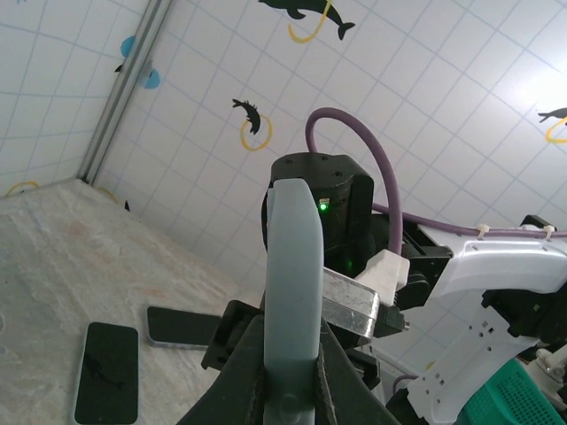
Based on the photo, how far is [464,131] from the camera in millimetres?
703

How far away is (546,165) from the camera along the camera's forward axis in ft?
2.31

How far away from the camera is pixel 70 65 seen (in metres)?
0.59

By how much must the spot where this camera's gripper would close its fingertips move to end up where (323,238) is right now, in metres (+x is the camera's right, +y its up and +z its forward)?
(0.027, 0.016, 0.146)

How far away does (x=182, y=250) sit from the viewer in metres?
0.77

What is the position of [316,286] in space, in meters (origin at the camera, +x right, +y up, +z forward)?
(0.007, -0.015, 0.071)

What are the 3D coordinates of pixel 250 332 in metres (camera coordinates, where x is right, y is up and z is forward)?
(-0.007, -0.027, 0.080)

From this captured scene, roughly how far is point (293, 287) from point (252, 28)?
73.6cm

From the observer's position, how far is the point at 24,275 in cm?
49.4

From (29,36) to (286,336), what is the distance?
618mm

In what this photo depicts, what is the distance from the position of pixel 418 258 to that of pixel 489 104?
565 mm

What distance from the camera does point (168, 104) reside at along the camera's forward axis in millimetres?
758

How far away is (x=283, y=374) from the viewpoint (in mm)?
72

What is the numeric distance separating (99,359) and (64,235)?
0.26 metres

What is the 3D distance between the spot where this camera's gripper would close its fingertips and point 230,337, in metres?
0.12

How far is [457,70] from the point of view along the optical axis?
0.67 meters

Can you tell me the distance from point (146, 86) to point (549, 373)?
1620mm

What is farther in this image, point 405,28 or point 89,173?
point 89,173

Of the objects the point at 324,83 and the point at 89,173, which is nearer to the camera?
the point at 324,83

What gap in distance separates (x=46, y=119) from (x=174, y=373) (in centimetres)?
49.1

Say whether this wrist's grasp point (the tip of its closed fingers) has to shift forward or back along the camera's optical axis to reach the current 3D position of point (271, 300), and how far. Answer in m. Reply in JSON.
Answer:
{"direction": "back", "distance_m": 0.025}

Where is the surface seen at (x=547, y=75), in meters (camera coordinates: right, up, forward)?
(0.505, 0.265, 0.656)

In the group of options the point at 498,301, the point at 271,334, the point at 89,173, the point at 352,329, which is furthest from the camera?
the point at 89,173

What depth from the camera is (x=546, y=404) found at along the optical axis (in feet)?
2.90

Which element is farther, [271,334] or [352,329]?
[352,329]

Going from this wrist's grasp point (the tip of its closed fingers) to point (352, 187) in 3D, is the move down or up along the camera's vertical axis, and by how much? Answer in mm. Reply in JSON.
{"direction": "up", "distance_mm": 52}

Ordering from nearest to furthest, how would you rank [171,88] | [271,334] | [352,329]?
[271,334] < [352,329] < [171,88]
